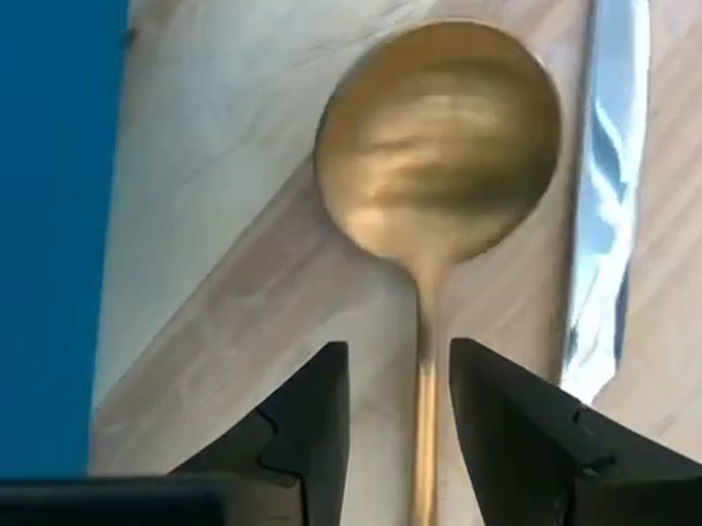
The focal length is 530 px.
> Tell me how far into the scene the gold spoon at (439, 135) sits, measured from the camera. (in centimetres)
I'd estimate 10.8 cm.
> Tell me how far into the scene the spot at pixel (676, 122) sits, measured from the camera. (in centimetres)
I'd estimate 11.9 cm.
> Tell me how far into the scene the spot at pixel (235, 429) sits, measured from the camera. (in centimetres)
I'd estimate 6.9 cm.
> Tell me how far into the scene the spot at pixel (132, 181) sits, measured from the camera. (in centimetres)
I'd estimate 11.0 cm.
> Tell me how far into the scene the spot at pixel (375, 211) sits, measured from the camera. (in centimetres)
I'd estimate 11.0 cm.
